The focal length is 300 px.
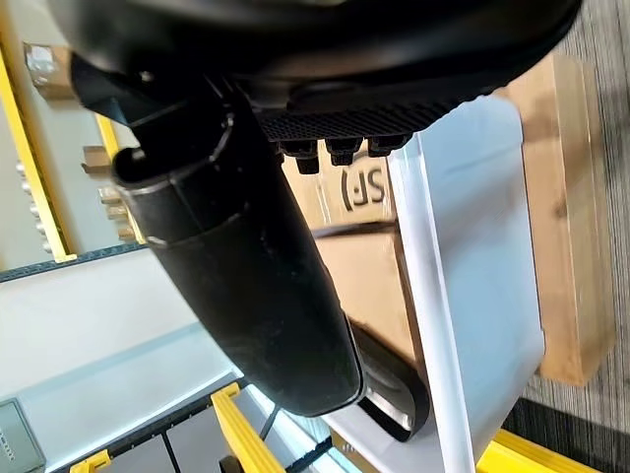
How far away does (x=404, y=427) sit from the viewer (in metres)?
0.454

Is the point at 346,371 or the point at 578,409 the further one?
the point at 578,409

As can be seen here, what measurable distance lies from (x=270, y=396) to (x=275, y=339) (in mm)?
24

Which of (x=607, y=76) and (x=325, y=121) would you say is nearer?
(x=325, y=121)

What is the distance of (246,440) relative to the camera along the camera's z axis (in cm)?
79.8

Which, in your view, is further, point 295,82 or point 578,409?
point 578,409

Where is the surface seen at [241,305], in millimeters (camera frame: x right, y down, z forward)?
(-16, 14, 68)

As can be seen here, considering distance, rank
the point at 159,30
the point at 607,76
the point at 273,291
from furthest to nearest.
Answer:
the point at 607,76
the point at 273,291
the point at 159,30

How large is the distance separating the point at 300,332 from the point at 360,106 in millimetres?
56

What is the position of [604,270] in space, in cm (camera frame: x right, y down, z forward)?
(51.7, 4.4, 52.0)

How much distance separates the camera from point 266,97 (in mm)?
58

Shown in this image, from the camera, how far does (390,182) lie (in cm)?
36.4

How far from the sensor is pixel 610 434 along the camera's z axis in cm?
56.7

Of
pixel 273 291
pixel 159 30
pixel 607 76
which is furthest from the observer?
pixel 607 76

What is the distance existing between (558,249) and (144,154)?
0.588 m

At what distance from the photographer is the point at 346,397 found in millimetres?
89

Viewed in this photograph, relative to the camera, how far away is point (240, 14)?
4.3 cm

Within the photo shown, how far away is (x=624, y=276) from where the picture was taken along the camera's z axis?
509 millimetres

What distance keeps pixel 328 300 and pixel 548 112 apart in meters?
0.567

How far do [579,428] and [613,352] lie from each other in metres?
0.199

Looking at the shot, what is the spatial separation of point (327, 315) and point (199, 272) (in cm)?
3.5

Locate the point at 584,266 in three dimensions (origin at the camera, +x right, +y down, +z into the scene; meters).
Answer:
(0.443, 0.035, 0.482)

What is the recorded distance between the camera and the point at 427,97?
0.062m
